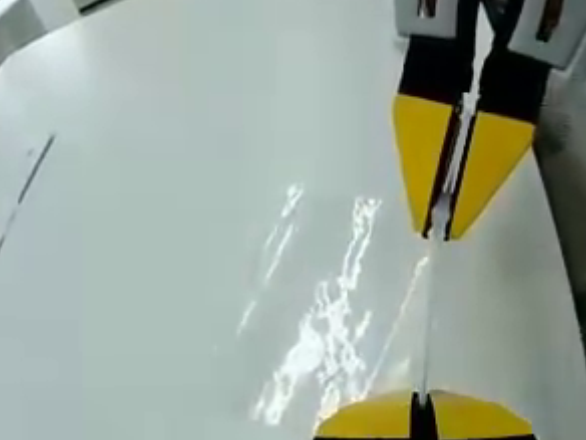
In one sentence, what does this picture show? It shows a yellow and black gripper with a thin, whitish strand at its tips, above a shiny white surface.
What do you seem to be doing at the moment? Holding a thin, pale strand
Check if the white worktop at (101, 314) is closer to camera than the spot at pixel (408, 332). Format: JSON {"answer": false}
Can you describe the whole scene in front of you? My gripper, with yellow and black fingers, is over a glossy white surface that shows bright, streaky reflections. A thin, pale strand runs from between the fingertips down to another yellow and black piece at the bottom edge. There is a dark, thin line on the left side of the surface, and the surface's edge is visible on the right.
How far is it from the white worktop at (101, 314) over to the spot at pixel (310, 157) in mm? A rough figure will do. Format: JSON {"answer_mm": 224}
